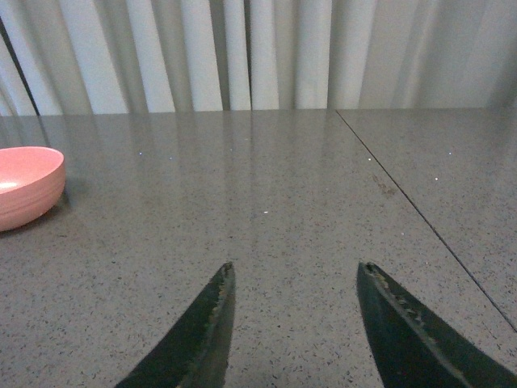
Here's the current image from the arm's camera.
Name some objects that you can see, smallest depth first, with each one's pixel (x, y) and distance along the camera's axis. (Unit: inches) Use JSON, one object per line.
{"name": "pink bowl", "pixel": [32, 179], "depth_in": 15.2}
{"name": "white curtain", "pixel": [57, 56], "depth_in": 26.2}

